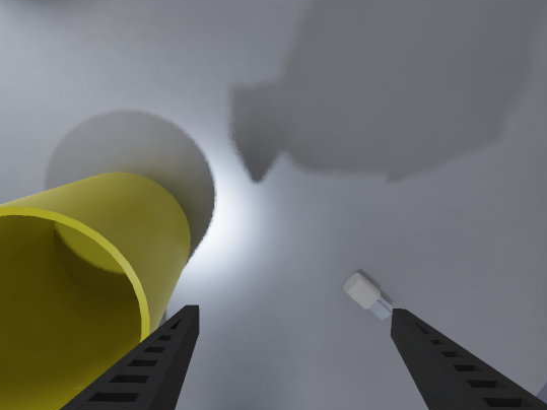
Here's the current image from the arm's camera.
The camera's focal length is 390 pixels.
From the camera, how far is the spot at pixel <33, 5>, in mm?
226 mm

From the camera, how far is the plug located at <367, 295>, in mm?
263 mm

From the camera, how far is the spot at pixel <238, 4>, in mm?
234 mm

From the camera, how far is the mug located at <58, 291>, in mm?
235 mm

